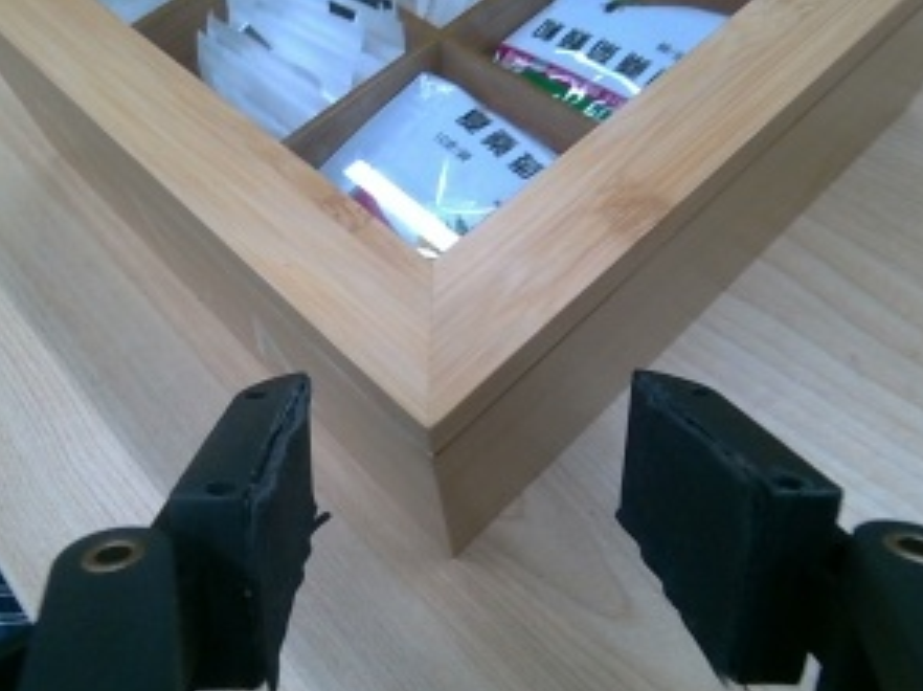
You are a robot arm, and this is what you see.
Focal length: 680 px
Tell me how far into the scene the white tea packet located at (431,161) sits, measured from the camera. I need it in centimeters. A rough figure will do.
16cm.
